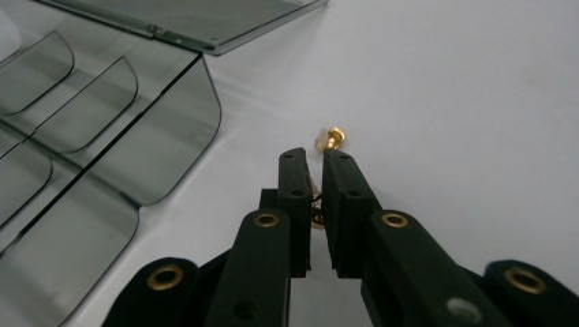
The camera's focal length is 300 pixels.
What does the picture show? A black gripper reaches toward small gold-coloured metal pieces on a white surface, with an open clear compartment box on the left.
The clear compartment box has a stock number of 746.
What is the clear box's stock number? 746
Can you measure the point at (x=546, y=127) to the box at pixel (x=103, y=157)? 21.6 centimeters
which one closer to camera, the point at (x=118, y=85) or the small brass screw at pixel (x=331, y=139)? The small brass screw at pixel (x=331, y=139)
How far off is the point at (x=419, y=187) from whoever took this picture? 12.8 centimeters
